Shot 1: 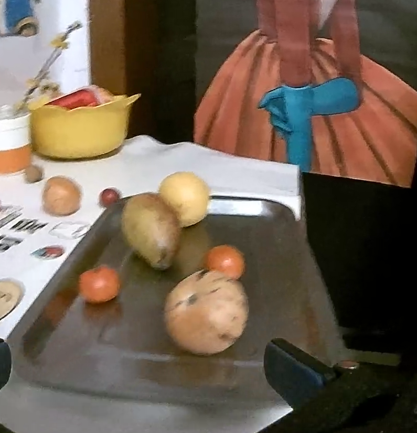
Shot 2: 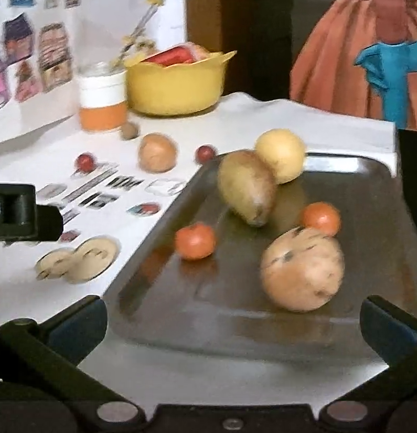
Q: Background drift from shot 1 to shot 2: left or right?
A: Right.
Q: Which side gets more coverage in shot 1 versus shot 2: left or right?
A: Right.
